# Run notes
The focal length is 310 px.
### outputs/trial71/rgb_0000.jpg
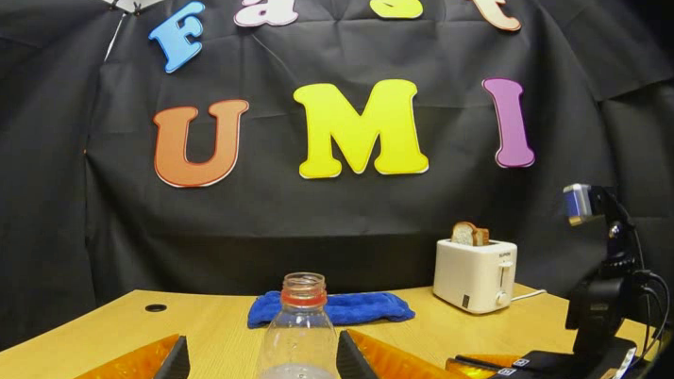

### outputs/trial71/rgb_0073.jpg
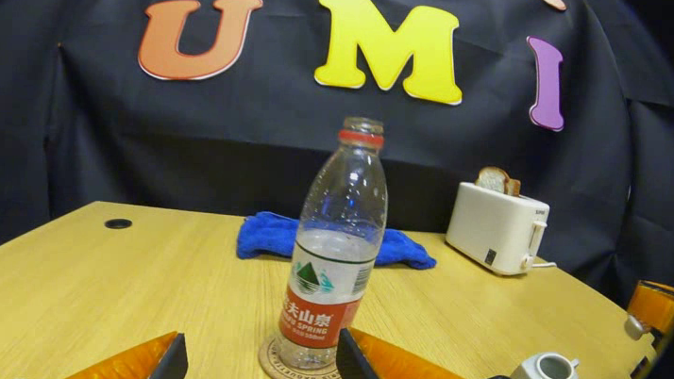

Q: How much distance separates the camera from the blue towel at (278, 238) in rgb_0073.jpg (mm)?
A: Looks like 475 millimeters.
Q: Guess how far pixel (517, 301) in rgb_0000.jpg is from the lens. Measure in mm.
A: Close to 538 millimeters.
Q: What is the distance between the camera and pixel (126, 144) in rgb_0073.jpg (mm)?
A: Roughly 523 millimeters from the viewpoint.
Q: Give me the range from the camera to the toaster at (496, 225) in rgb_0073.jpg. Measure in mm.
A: Around 475 millimeters.
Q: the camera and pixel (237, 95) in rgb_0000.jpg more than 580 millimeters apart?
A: Yes.
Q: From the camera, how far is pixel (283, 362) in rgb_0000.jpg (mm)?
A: That's 151 millimeters.
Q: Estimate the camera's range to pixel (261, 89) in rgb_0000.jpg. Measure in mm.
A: Somewhere near 741 millimeters.
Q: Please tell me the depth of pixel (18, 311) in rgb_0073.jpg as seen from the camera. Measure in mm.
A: Close to 139 millimeters.
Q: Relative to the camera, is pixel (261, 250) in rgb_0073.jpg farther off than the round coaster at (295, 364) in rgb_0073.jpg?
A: Yes.
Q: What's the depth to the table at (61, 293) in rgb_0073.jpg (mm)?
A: 198 millimeters from the camera.
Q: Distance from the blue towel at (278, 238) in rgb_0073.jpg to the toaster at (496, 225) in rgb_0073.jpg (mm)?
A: It comes to 377 millimeters.
